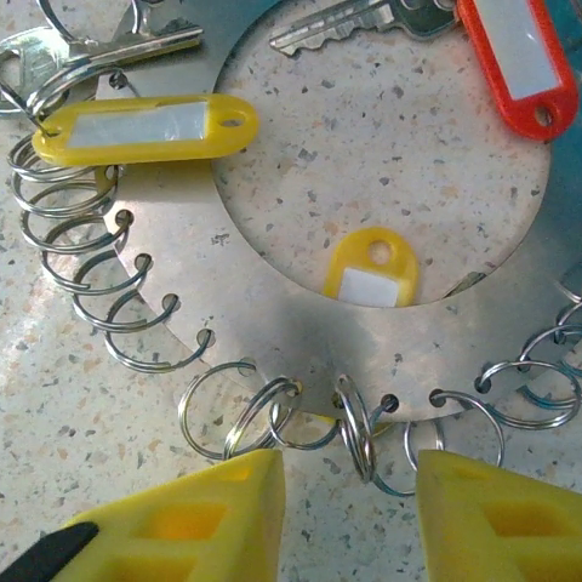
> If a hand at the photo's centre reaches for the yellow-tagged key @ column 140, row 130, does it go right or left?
left
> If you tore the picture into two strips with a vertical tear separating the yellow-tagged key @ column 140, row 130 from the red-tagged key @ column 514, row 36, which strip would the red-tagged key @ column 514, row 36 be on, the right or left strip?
right
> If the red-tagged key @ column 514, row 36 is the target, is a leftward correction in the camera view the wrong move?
yes
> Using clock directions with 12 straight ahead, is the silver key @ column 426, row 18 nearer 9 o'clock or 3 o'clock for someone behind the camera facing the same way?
3 o'clock
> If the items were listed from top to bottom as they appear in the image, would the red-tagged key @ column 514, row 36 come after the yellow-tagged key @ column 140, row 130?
no
